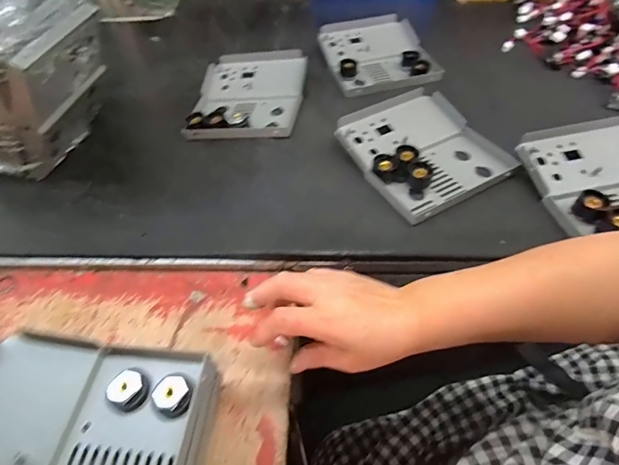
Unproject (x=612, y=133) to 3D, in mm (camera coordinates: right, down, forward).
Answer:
(362, -118, 460)

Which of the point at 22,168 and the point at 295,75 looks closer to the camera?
the point at 22,168

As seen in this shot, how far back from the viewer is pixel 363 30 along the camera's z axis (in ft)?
2.215

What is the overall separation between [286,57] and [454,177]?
332mm

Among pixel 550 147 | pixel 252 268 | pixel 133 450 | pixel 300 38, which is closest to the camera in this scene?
pixel 133 450

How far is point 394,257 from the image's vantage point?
0.395m

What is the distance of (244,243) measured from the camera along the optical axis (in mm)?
435

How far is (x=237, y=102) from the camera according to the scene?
0.591m

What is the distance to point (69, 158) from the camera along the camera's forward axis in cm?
55.0

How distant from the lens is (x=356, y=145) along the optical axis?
48.0 cm

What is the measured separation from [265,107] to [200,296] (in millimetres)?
308

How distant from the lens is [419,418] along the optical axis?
1.382 ft

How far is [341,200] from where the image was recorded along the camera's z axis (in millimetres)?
474

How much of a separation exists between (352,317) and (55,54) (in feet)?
1.455

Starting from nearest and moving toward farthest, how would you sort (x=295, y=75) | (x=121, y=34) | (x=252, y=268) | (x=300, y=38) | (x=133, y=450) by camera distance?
(x=133, y=450) → (x=252, y=268) → (x=295, y=75) → (x=300, y=38) → (x=121, y=34)

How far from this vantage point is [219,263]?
0.415 metres

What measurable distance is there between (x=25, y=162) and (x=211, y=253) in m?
0.293

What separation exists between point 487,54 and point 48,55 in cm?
66.2

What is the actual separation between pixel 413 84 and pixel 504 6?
337mm

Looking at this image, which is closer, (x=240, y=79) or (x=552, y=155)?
(x=552, y=155)

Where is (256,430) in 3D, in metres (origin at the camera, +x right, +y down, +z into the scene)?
(-0.043, 0.163, 0.317)

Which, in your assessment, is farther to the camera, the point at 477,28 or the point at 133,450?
the point at 477,28

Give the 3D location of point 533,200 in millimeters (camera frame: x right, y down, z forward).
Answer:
(250, -36, 430)
